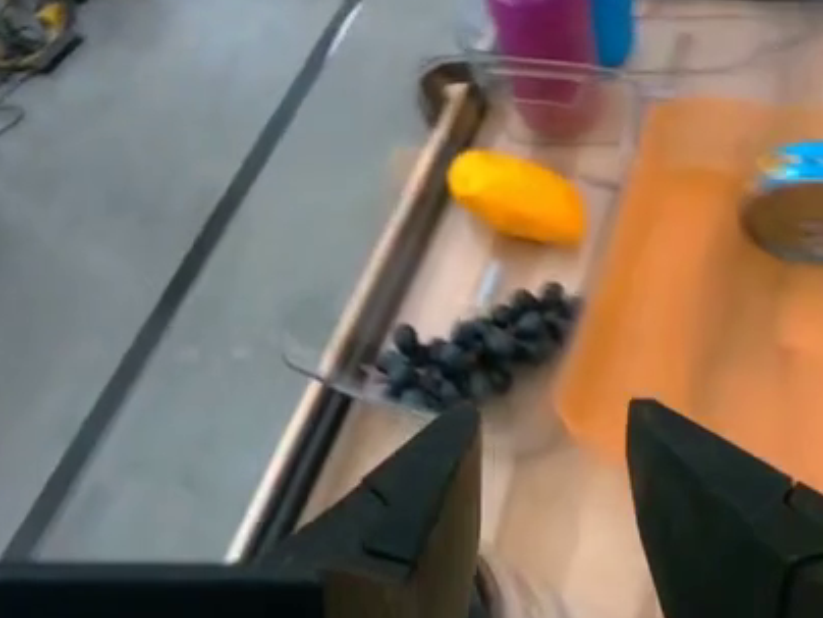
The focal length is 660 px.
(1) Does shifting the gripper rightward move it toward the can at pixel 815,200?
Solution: yes
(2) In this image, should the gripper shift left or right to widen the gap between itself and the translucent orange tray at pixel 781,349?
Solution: left
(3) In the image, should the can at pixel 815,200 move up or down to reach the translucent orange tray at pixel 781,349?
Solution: down
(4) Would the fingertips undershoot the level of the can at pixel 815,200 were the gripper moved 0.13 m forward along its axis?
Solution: yes
